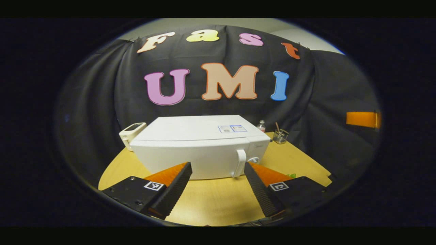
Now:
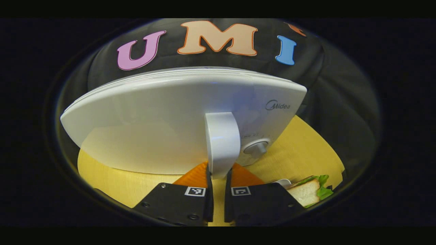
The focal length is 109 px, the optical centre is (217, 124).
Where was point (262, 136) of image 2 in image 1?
[254, 156]
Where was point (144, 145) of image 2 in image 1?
[210, 157]
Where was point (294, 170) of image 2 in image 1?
hidden
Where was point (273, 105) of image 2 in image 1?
[257, 142]
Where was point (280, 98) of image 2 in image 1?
[259, 139]
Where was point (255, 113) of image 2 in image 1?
[251, 145]
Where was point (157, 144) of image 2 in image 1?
[216, 157]
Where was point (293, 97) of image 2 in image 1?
[265, 138]
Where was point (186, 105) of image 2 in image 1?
[232, 144]
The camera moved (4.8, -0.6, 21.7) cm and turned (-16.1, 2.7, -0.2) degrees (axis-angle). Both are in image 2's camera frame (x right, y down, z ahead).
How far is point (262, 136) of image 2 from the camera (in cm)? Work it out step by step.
Same point in image 1: (254, 156)
Lens distortion: too large to triangulate
Estimated depth ≈ 13.1 cm
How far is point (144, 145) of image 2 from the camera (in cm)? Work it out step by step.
Same point in image 1: (210, 157)
Lens distortion: too large to triangulate
Estimated depth ≈ 10.5 cm
